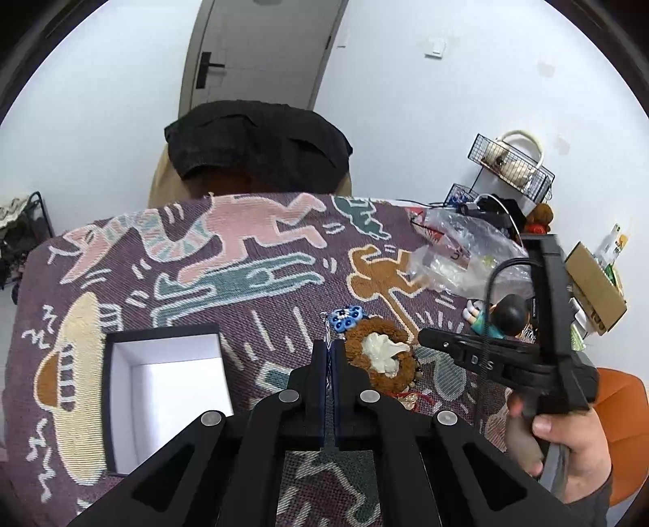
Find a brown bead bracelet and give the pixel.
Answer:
(357, 337)

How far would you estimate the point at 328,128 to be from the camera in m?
0.584

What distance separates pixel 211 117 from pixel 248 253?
395mm

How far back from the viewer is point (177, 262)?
29.1 centimetres

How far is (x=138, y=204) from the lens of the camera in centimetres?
125.0

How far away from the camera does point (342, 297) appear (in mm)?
325

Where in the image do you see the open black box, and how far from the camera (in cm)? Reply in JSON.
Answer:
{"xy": [162, 389], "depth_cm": 17.8}

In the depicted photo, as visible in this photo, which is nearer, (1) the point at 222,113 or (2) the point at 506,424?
(2) the point at 506,424

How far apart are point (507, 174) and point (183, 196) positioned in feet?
2.849

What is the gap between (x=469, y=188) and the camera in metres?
0.766

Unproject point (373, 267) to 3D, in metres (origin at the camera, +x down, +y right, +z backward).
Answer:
(-0.022, 0.073, -0.387)

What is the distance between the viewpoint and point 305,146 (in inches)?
21.57

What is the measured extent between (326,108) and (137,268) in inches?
60.87

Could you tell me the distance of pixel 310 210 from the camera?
1.414 feet

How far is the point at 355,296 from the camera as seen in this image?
33.4 cm

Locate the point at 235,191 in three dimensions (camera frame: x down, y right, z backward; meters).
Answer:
(-0.222, -0.224, -0.555)

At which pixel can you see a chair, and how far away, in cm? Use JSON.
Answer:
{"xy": [260, 146], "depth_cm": 52.1}

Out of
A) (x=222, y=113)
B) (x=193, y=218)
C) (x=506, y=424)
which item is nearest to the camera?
(x=506, y=424)

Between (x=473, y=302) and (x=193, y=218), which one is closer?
(x=193, y=218)

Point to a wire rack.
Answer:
(511, 166)

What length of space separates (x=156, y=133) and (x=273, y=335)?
4.973 feet
